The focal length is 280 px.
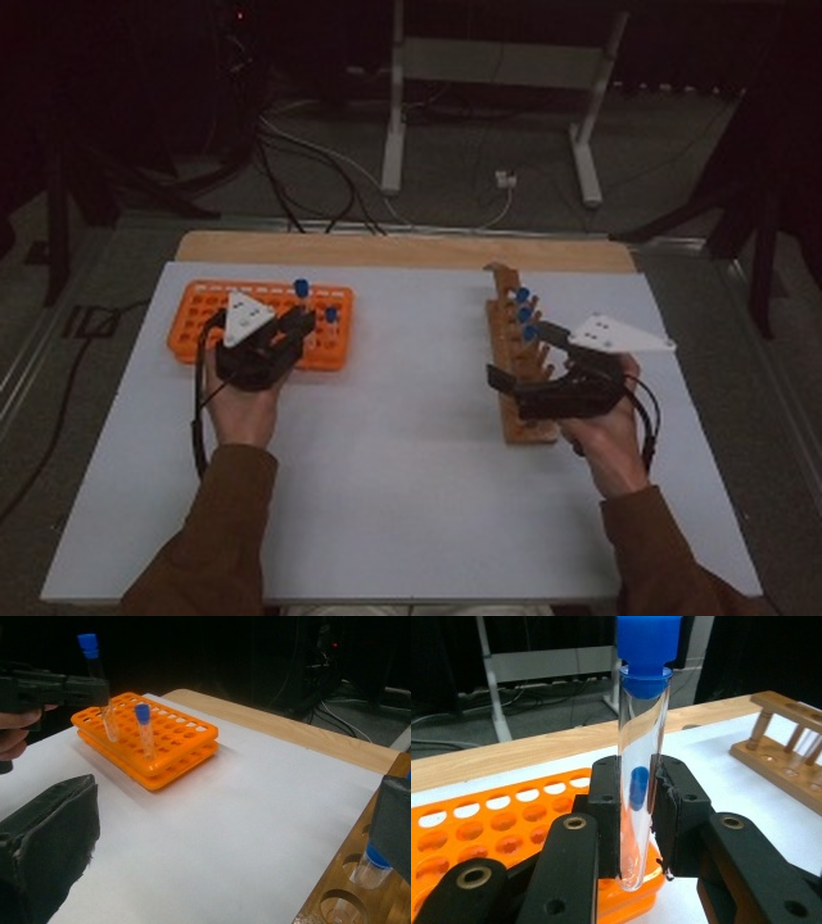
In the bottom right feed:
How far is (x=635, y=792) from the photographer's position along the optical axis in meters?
0.083

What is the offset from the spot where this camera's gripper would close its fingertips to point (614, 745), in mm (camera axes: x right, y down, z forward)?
(-10, -45, 303)

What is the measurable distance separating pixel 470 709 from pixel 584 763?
1.707 metres

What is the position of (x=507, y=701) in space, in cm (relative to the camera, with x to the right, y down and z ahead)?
(-71.3, -45.1, 181.4)

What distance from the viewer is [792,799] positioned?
0.314 meters

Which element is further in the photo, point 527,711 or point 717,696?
point 527,711

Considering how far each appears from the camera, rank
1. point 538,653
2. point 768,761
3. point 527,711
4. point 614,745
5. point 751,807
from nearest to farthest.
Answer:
point 751,807
point 768,761
point 614,745
point 538,653
point 527,711

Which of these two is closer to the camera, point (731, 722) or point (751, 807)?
point (751, 807)

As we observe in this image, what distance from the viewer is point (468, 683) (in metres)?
1.816

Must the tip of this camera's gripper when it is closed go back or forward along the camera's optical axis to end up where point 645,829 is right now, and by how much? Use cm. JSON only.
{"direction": "back", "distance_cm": 2.2}

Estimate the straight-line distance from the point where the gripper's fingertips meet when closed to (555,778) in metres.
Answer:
0.138

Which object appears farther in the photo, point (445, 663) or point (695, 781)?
point (445, 663)

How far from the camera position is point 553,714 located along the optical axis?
176.0 centimetres

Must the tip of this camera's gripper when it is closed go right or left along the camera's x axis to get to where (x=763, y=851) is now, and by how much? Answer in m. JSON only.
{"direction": "right", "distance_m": 0.025}

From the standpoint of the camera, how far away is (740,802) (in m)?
0.303

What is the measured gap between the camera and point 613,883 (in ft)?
0.547

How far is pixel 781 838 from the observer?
0.267 m

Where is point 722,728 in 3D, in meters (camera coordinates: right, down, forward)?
(0.166, -0.065, 0.440)

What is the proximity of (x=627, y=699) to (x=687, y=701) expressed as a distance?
2.100 m

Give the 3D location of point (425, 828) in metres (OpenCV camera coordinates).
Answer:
(-0.130, 0.040, 0.186)

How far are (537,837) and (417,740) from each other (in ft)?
5.276

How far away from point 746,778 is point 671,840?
29.6 cm

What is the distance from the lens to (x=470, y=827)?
0.193 meters

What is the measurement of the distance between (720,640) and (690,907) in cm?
135.8

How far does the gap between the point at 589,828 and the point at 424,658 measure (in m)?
1.616

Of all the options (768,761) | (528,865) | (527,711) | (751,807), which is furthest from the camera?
(527,711)

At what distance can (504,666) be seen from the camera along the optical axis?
1461 millimetres
